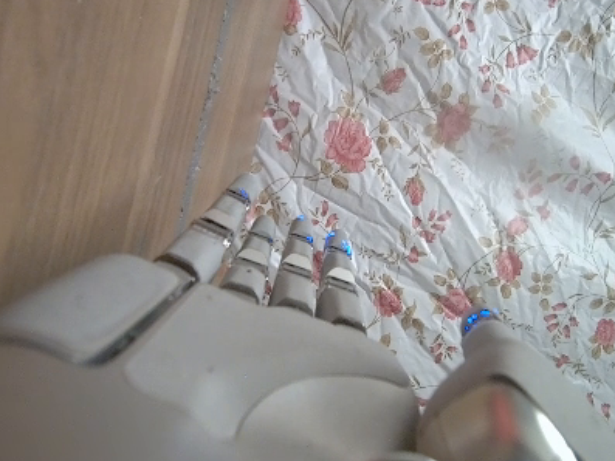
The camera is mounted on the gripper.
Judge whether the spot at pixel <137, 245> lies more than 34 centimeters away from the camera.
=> no
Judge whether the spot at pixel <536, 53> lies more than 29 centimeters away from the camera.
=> yes
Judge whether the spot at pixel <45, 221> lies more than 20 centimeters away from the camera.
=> no
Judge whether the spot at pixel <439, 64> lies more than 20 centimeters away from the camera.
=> yes
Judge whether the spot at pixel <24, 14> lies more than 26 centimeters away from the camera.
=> no
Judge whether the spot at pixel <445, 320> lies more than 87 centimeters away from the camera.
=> no
